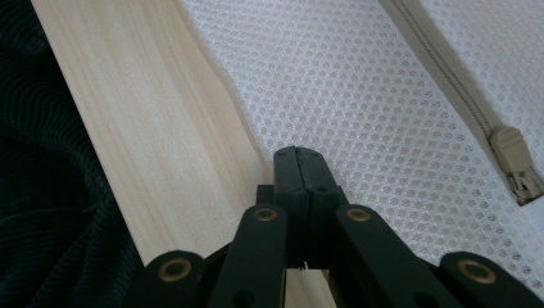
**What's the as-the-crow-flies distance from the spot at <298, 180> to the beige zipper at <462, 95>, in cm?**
approx 8.3 centimeters

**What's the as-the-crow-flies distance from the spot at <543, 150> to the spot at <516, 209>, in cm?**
approx 2.6 centimeters

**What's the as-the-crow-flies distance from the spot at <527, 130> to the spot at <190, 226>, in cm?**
approx 13.7 centimeters

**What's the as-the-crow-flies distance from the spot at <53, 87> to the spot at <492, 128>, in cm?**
approx 19.6 centimeters

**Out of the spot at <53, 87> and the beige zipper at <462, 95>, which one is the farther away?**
The farther one is the spot at <53, 87>.

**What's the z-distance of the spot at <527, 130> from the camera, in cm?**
It's roughly 10.6 centimeters from the lens.

